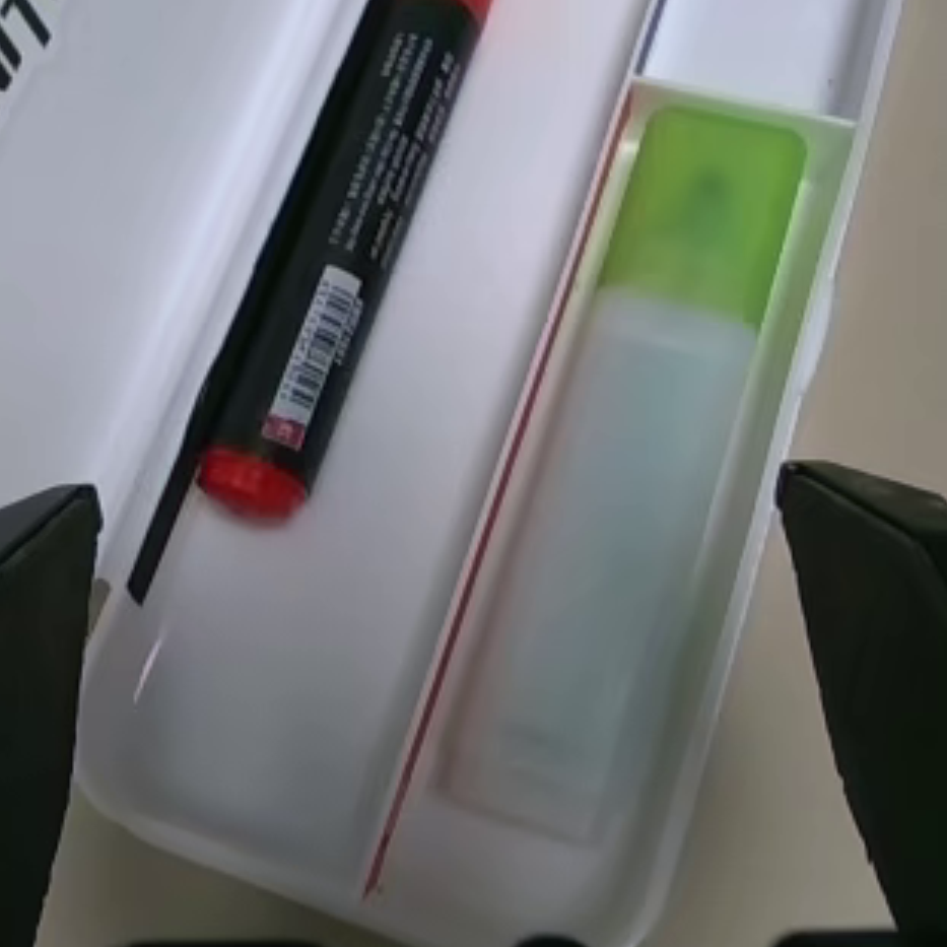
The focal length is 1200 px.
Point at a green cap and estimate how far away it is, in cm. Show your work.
Pixel: (714, 178)
Edges: (629, 191), (782, 232)
Span in pixels = sqrt((782 - 629)^2 + (232 - 191)^2) = 158 px
Physical span ≈ 2.4 cm
Depth = focal length * physical span / span in pixels = 1200 * 2.4 / 158 = 18.2 cm
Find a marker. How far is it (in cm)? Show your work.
Pixel: (281, 406)
Edges: (318, 172), (412, 208)
Span in pixels = sqrt((412 - 318)^2 + (208 - 172)^2) = 101 px
Physical span ≈ 1.6 cm
Depth = focal length * physical span / span in pixels = 1200 * 1.6 / 101 = 19.0 cm
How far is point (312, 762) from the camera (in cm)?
17.4
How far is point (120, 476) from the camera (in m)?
0.18
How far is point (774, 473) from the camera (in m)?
0.18
